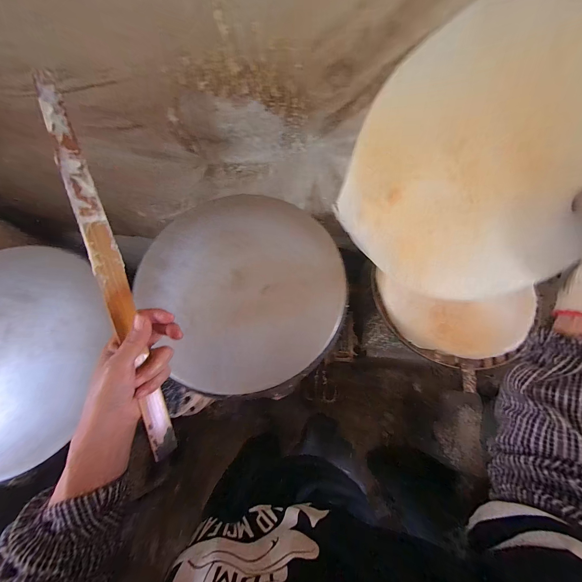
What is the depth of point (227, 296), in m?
0.47
